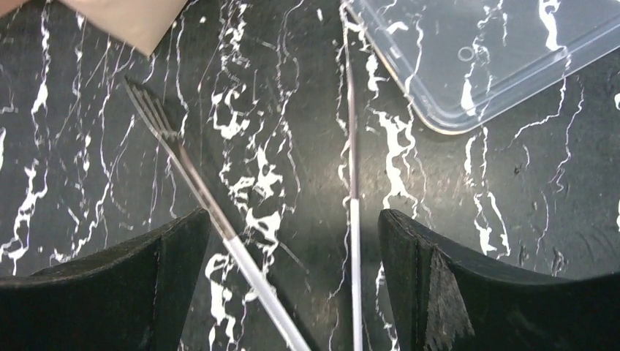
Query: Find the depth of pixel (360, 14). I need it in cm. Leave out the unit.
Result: 25.0
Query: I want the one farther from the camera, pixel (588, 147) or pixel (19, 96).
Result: pixel (19, 96)
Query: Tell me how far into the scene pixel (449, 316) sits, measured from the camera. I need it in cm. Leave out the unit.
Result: 7.9
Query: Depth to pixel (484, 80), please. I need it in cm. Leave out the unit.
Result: 22.9
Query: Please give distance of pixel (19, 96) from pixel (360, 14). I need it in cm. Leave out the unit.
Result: 32.0
